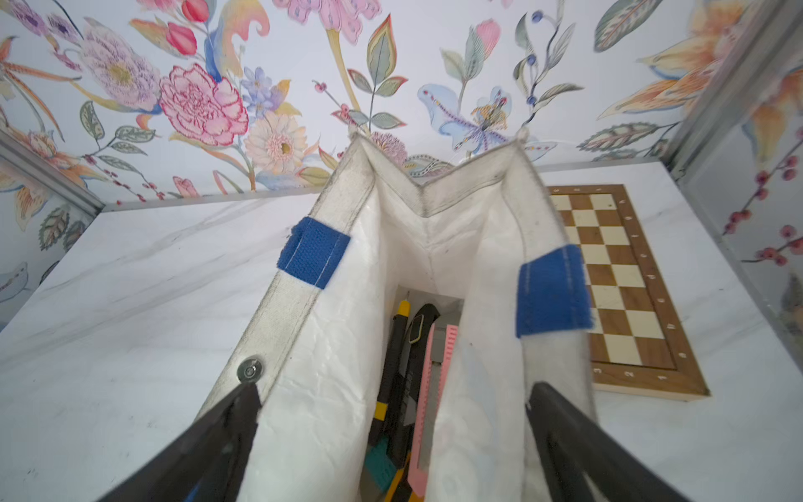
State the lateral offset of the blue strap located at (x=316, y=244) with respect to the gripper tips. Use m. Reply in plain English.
Seen from the wrist camera, the blue strap located at (x=316, y=244) is offset from the fingertips by 0.051 metres left.
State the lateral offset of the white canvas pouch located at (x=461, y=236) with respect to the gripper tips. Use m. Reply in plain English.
Seen from the wrist camera, the white canvas pouch located at (x=461, y=236) is offset from the fingertips by 0.052 metres right.
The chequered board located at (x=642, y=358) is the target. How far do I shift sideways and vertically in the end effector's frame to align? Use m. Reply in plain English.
The sideways and vertical offset from the gripper's axis to the chequered board located at (x=642, y=358) is 0.235 metres right and 0.123 metres down.
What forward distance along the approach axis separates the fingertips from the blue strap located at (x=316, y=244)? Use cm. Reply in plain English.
Looking down the gripper's axis, the fingertips are behind the blue strap located at (x=316, y=244) by 9.8 centimetres.
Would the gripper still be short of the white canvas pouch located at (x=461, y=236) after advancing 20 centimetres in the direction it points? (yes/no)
No.
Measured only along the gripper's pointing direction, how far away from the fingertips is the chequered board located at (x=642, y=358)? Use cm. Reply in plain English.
Along the tool axis, the chequered board located at (x=642, y=358) sits beyond the tool tip by 13.0 centimetres.
